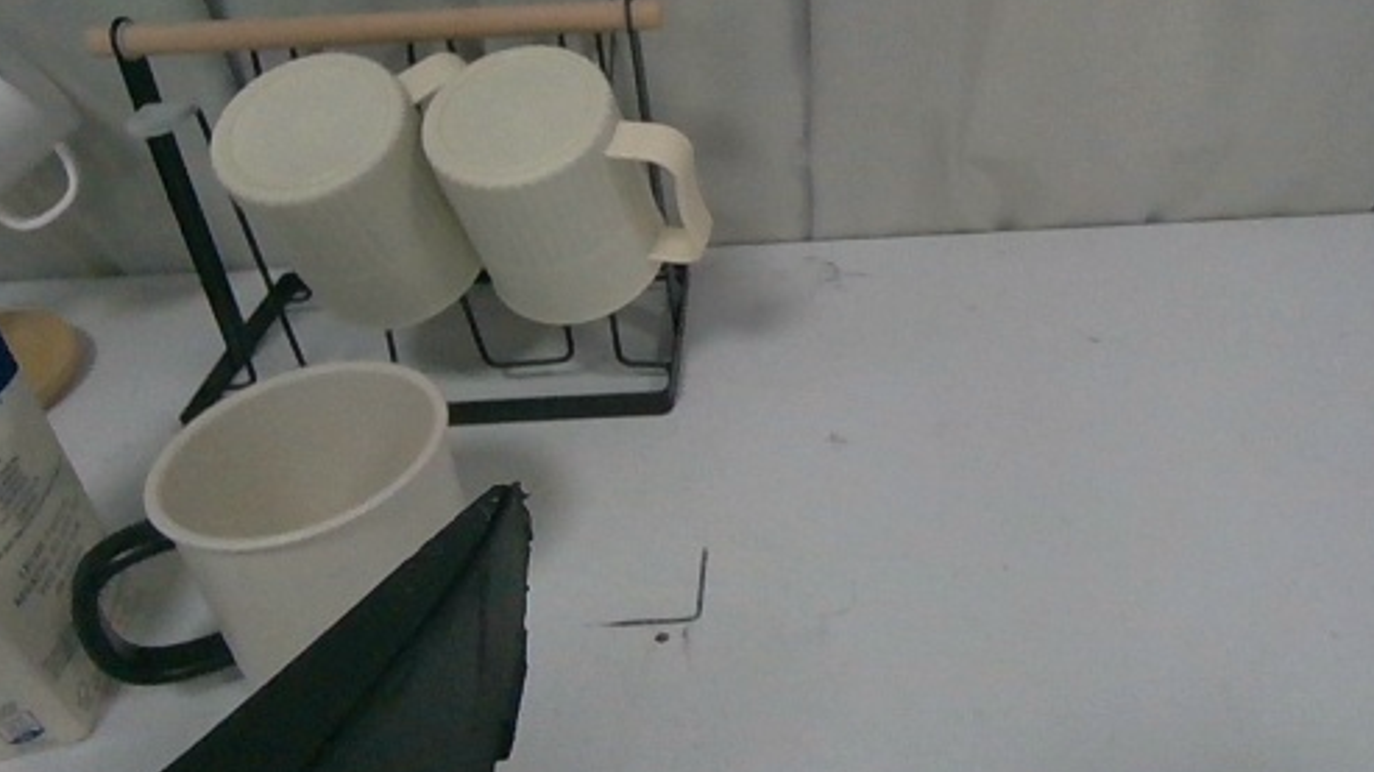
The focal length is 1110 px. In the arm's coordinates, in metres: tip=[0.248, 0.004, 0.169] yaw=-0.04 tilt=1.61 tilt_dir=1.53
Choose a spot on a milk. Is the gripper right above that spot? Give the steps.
Milk: pixel (32, 689)
Where the gripper would land: below the image
Gap right in the image ~ -0.288 m
Gap up in the image ~ 0.175 m
Image right, in the arm's axes = (cos(yaw), sin(yaw)) = (cos(-0.04), sin(-0.04)) = (0.999, -0.040)
Image up, in the arm's axes = (-sin(yaw), cos(yaw)) = (0.040, 0.999)
Move = gap right * image right + gap up * image up = -0.288 * (0.999, -0.040) + 0.175 * (0.040, 0.999) = (-0.281, 0.186) m
Goal = tip + move = (0.248, 0.004) + (-0.281, 0.186) = (-0.033, 0.190) m
Length of the move = sqrt((-0.281)**2 + 0.186**2) = 0.337 m
Lined up (within 0.02 m)? 0.337 >= 0.02, so no
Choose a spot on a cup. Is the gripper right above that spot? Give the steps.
Cup: pixel (294, 494)
Where the gripper would land: below the image
Gap right in the image ~ -0.229 m
Gap up in the image ~ 0.250 m
Image right, in the arm's axes = (cos(yaw), sin(yaw)) = (cos(-0.04), sin(-0.04)) = (0.999, -0.040)
Image up, in the arm's axes = (-sin(yaw), cos(yaw)) = (0.040, 0.999)
Move = gap right * image right + gap up * image up = -0.229 * (0.999, -0.040) + 0.250 * (0.040, 0.999) = (-0.219, 0.259) m
Goal = tip + move = (0.248, 0.004) + (-0.219, 0.259) = (0.029, 0.263) m
Length of the move = sqrt((-0.219)**2 + 0.259**2) = 0.339 m
Lined up (within 0.02 m)? 0.339 >= 0.02, so no
